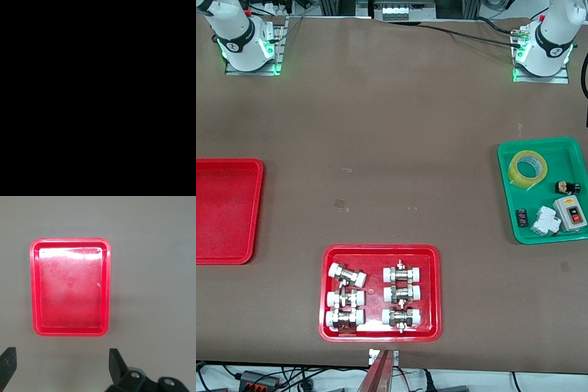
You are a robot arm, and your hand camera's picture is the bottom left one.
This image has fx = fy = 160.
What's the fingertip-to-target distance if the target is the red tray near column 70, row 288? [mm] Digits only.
402
